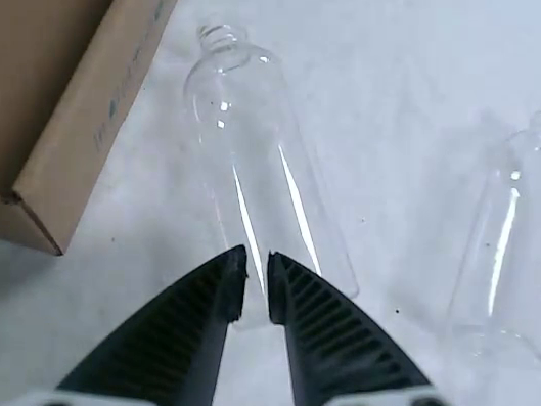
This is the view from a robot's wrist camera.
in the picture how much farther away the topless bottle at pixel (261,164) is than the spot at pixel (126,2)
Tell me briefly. The topless bottle at pixel (261,164) is 0.053 metres farther back.
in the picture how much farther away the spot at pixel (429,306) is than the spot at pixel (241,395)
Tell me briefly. The spot at pixel (429,306) is 0.028 metres farther back.
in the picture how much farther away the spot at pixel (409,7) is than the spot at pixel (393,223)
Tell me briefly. The spot at pixel (409,7) is 0.044 metres farther back.
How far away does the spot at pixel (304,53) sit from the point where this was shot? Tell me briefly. Estimated at 0.217 metres.
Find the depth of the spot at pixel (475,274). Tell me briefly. Depth: 0.200 metres.
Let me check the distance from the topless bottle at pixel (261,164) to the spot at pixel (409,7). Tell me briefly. About 0.127 metres, straight-line.
